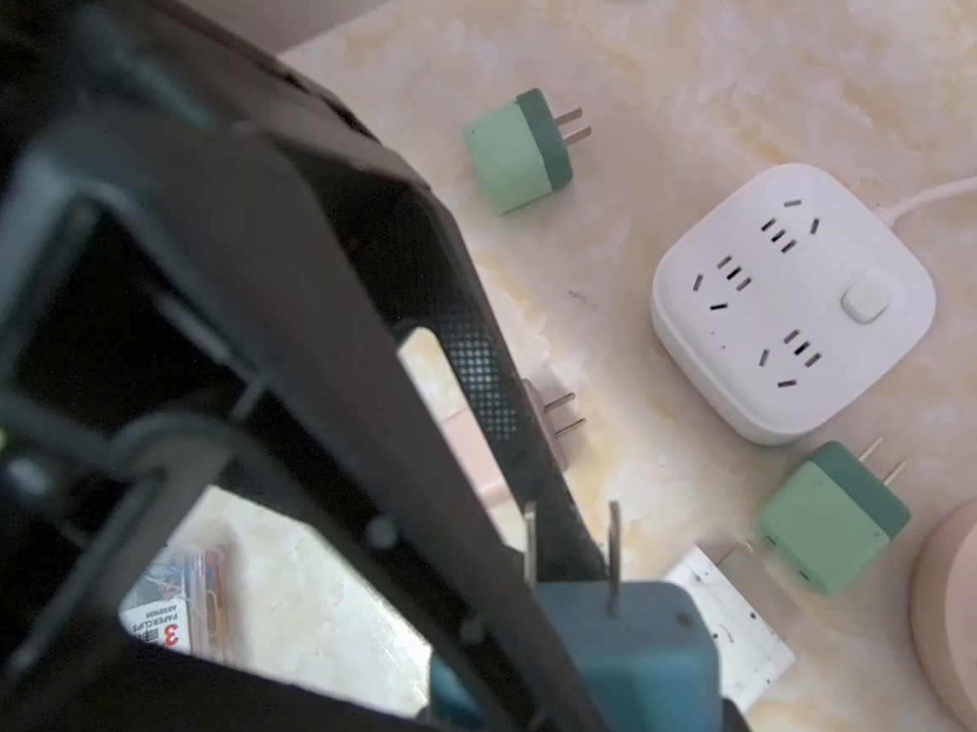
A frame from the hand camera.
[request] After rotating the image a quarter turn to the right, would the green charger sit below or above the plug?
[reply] Below
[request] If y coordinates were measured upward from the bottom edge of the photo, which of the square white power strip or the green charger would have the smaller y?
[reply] The green charger
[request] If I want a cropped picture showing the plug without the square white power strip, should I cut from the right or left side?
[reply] Right
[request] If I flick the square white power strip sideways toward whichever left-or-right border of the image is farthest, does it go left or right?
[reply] Left
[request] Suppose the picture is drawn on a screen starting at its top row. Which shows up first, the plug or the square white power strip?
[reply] The square white power strip
